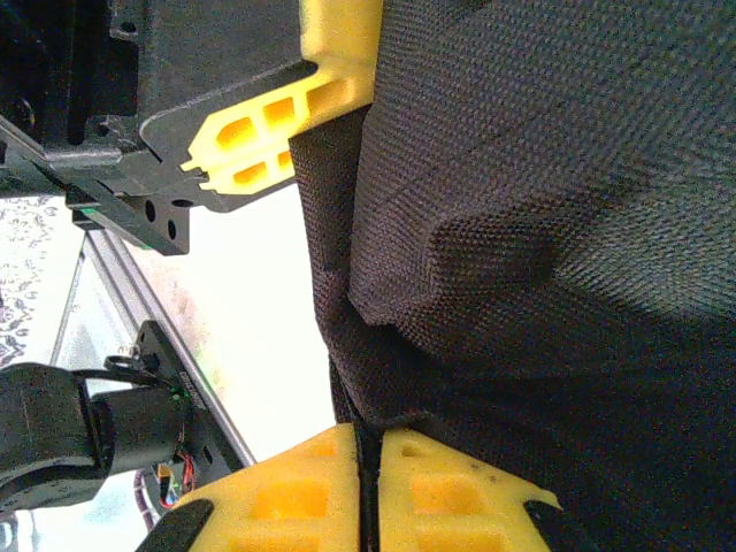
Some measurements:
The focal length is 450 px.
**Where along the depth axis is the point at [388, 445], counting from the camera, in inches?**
The depth is 3.2 in.

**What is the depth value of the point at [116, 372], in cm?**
Its depth is about 35.8 cm.

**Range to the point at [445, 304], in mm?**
It's roughly 81 mm from the lens.

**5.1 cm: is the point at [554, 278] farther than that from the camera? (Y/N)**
Y.

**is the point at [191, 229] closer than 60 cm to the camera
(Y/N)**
Y.

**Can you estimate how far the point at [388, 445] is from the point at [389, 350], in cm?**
Just about 1.8 cm.

